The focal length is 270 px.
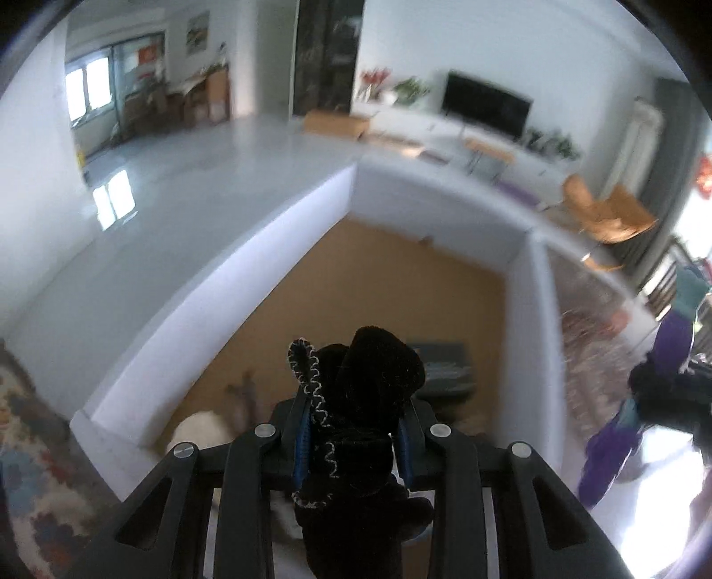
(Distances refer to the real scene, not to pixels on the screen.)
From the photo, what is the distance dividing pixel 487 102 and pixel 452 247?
2.68m

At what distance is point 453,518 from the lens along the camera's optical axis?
0.143 feet

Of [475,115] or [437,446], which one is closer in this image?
[437,446]

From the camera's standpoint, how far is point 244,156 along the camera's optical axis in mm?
1899

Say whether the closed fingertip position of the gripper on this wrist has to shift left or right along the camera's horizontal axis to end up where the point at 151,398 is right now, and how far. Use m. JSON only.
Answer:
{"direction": "left", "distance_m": 0.154}

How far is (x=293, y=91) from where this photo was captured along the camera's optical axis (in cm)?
245.8

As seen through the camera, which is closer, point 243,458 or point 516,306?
point 243,458

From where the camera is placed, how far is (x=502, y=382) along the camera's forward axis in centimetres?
25.7

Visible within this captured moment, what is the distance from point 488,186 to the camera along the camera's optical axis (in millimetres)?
2022

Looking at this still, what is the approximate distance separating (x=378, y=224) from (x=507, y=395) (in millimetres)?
312

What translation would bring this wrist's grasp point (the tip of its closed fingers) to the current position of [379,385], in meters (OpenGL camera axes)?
(0.010, 0.009, 0.040)

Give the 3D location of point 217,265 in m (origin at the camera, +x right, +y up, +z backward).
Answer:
(-0.109, 0.036, -0.210)

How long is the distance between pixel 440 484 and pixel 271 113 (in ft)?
12.95

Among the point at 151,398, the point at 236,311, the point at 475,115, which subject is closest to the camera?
the point at 151,398

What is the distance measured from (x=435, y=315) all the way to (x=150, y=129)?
4.24 metres

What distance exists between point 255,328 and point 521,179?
284.5 centimetres

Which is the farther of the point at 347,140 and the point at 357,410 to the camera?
the point at 347,140

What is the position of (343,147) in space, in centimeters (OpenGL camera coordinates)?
(-5.2, 143.4, -216.5)

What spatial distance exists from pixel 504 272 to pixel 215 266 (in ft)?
1.29

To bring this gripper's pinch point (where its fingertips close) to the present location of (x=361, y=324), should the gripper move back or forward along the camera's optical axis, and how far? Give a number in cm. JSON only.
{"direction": "forward", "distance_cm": 16.4}

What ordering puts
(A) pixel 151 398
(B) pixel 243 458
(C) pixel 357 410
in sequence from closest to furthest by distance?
1. (B) pixel 243 458
2. (C) pixel 357 410
3. (A) pixel 151 398

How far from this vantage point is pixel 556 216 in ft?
5.90

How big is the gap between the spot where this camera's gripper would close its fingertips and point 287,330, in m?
0.16

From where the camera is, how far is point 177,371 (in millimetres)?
194

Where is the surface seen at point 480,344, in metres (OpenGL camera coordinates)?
(0.151, -0.041, -0.290)

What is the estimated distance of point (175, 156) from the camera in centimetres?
195.3

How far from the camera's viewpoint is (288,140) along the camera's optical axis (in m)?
2.21
